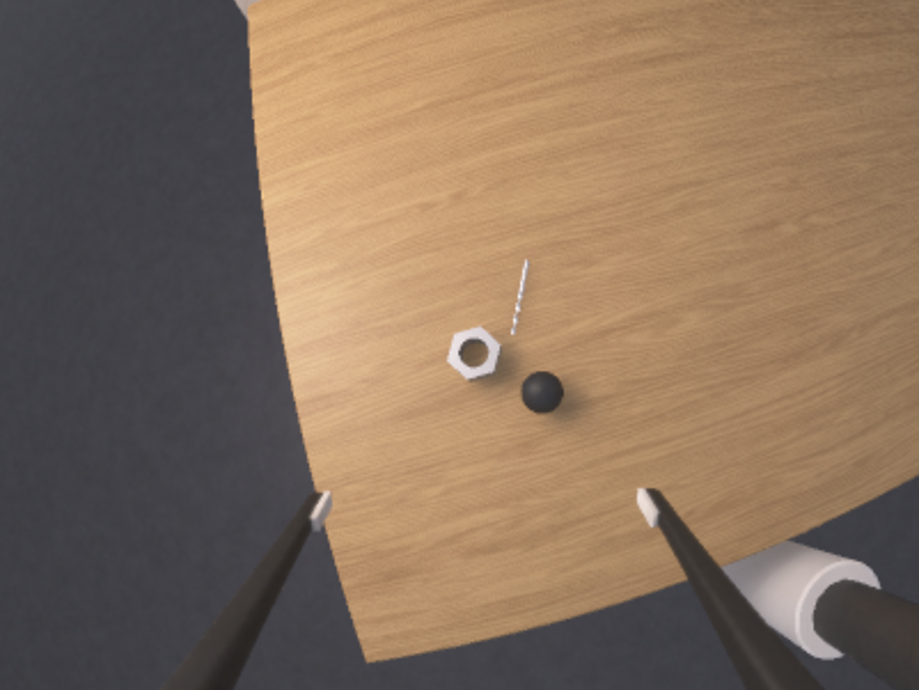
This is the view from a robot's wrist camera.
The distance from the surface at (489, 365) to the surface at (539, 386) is 5 cm.
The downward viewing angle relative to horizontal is 75°.
